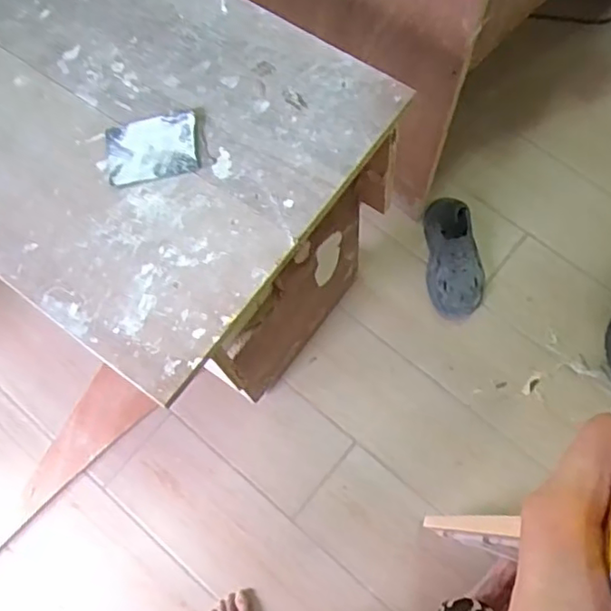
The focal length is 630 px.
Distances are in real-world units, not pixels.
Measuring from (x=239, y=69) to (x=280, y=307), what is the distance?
38.0 centimetres

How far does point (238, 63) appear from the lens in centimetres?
81.0

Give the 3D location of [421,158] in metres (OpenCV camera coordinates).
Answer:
(0.225, -0.287, 1.228)

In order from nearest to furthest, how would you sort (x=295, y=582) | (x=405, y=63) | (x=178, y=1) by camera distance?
(x=178, y=1), (x=405, y=63), (x=295, y=582)

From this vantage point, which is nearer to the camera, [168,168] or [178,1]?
[168,168]

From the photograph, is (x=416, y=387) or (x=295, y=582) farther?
(x=416, y=387)

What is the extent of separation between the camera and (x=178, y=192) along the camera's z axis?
0.753 m

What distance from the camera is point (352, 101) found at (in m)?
0.765

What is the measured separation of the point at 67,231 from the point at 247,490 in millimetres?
693

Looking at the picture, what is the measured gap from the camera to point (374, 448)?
126.9cm

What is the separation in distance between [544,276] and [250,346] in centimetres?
69.1

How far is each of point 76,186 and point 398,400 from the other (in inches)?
30.86

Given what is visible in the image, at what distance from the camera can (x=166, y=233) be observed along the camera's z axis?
0.736m

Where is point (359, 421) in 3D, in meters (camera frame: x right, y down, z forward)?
(0.110, 0.238, 1.288)

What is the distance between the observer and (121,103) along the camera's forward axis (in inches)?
32.28

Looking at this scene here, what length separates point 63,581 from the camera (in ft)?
3.907

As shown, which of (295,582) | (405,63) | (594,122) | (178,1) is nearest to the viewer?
(178,1)

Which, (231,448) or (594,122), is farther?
(594,122)

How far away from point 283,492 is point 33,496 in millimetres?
482

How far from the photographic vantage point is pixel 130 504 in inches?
48.73

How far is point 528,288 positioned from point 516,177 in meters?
0.294

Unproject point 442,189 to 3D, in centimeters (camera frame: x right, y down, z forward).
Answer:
(31.7, -26.9, 145.1)

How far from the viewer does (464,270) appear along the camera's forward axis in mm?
1309
